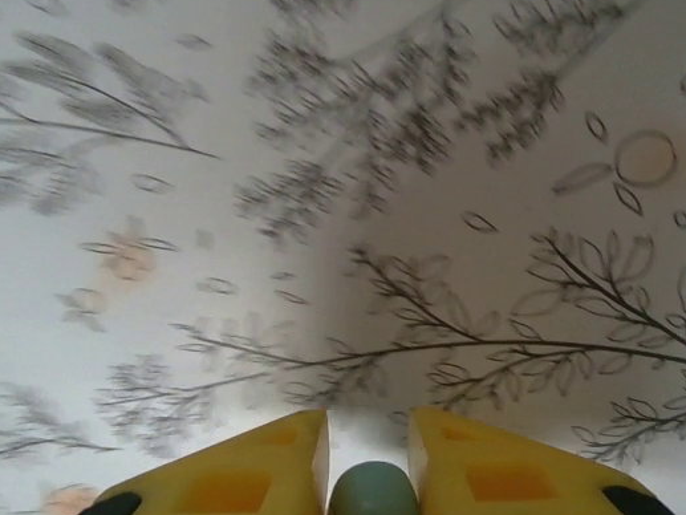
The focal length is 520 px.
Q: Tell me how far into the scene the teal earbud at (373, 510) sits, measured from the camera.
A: Approximately 8 centimetres
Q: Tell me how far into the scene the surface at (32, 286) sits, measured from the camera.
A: Approximately 11 centimetres
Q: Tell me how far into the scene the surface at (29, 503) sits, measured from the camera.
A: Approximately 13 centimetres
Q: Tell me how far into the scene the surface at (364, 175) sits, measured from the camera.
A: Approximately 9 centimetres
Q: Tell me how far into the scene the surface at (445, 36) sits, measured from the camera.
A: Approximately 8 centimetres
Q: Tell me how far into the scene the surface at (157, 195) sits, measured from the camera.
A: Approximately 10 centimetres
